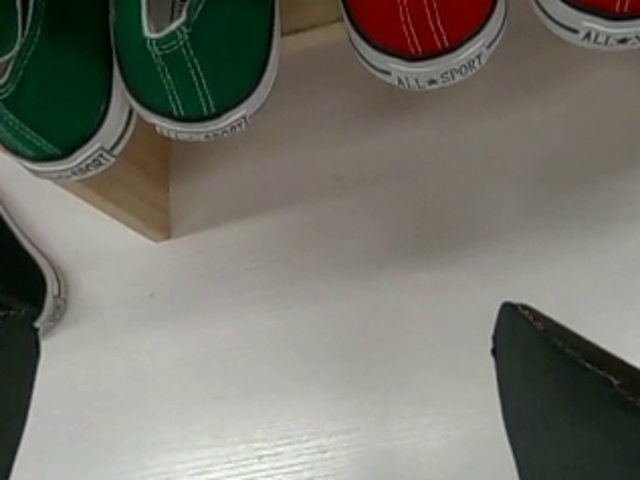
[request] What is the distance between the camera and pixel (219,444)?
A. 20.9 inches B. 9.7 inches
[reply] A
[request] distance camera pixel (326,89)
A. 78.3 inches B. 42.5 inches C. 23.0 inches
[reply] C
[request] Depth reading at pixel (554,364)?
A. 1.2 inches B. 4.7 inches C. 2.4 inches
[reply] B
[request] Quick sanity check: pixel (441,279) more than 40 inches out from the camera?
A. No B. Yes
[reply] A
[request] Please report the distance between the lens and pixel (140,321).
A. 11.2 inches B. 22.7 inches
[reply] B
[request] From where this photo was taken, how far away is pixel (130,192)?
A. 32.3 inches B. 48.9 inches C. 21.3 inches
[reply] C
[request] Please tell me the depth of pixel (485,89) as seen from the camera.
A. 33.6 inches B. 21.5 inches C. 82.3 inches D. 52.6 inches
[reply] B
